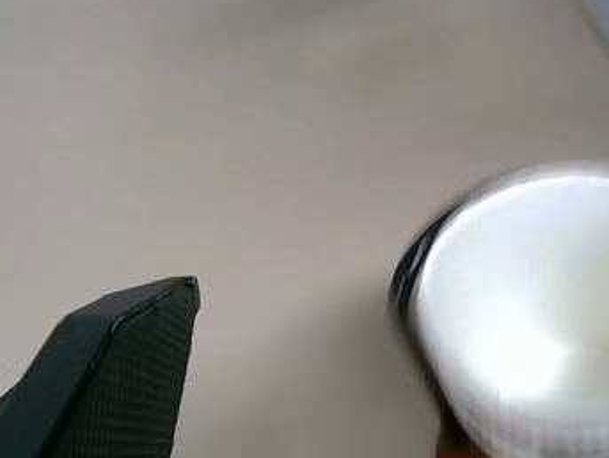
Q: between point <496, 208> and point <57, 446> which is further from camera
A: point <496, 208>
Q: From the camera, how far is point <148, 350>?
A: 8.5 centimetres
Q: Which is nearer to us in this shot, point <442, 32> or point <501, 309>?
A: point <501, 309>
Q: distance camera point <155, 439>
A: 8.6 centimetres
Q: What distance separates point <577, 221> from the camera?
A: 20.1 centimetres
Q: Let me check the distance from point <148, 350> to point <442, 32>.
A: 39.2 centimetres
